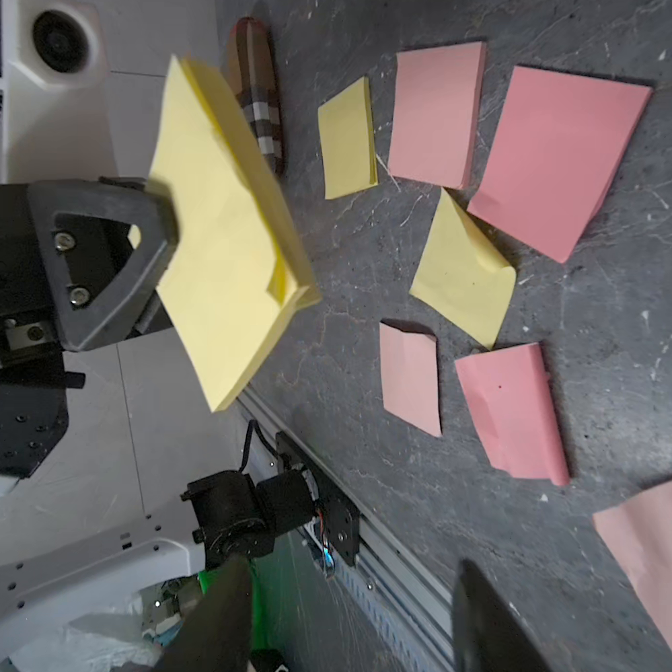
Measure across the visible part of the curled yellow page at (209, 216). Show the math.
Real size ≈ 8.8 cm
Endpoints: (163, 98), (265, 358)
Apparent size = sqrt((265 - 163)^2 + (358 - 98)^2) = 279 px
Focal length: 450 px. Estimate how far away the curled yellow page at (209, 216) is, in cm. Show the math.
Depth = focal length * real size / apparent size = 450 * 8.8 / 279 = 14.2 cm
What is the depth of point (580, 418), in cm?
25.3
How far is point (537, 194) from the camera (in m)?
0.25
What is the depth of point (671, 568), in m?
0.22
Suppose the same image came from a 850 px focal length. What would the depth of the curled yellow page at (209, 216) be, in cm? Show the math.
Depth = focal length * real size / apparent size = 850 * 8.8 / 279 = 26.8 cm
